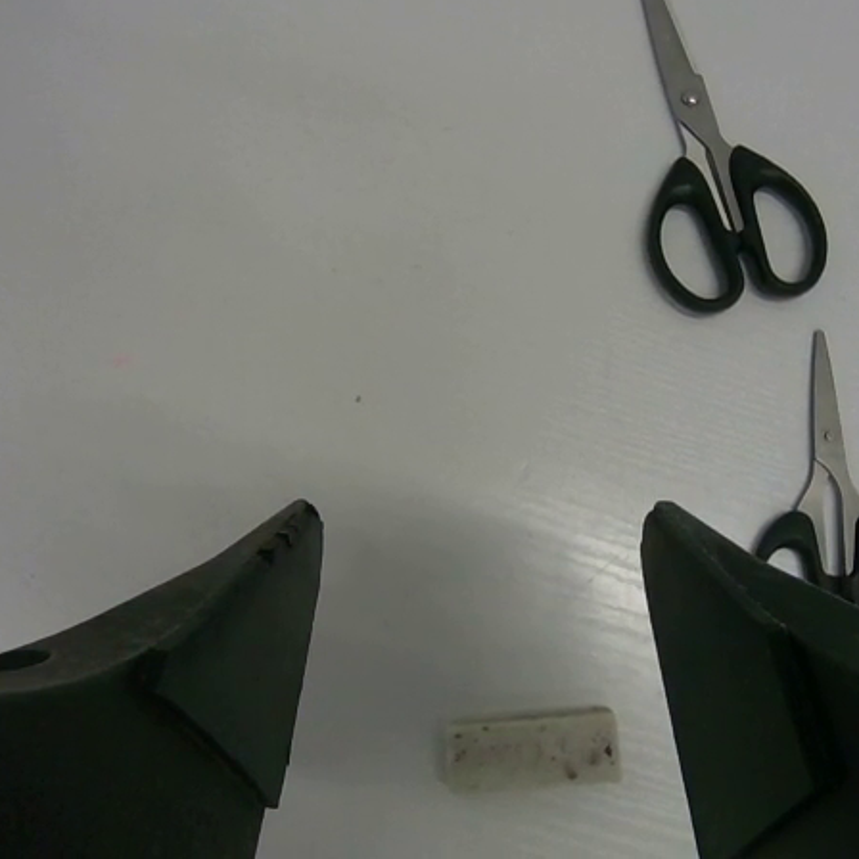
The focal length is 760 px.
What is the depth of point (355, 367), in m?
0.270
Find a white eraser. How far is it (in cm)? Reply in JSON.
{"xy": [530, 748], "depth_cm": 23.2}
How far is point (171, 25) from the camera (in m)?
0.303
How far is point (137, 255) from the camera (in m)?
0.281
